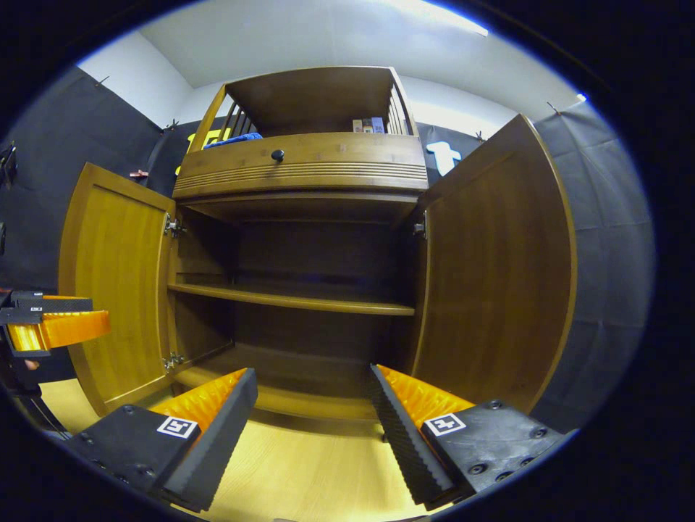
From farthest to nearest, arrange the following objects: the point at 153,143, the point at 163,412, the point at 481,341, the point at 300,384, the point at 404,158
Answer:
the point at 153,143 → the point at 300,384 → the point at 404,158 → the point at 481,341 → the point at 163,412

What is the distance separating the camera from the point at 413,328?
0.412 meters

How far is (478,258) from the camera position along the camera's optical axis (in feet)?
0.737

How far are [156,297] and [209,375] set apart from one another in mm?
283

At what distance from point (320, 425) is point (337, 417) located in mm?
139

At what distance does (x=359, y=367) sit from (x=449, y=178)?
0.686m

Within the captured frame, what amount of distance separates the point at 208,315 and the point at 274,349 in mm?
294

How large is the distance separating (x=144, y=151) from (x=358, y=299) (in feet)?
4.216

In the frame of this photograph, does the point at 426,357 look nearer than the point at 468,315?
No

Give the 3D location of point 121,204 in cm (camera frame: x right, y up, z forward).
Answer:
(-39.9, 12.5, 25.6)

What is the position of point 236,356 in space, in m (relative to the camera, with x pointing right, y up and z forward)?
(-0.364, -0.368, 0.655)

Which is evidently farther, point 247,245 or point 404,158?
point 247,245

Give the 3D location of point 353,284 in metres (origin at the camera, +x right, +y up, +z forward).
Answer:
(0.022, -0.088, 0.767)

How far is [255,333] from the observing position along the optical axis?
77.3 cm

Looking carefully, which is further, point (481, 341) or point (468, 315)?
point (468, 315)

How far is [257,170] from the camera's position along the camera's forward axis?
0.419m

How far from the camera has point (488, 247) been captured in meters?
0.207

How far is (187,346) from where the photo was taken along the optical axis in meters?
0.481

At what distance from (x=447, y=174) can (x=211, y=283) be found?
665 millimetres

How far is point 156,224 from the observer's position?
0.366m

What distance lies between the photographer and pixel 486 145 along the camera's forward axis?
0.598ft

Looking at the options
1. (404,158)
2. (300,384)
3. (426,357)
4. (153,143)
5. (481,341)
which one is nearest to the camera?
(481,341)

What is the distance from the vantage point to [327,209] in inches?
20.23
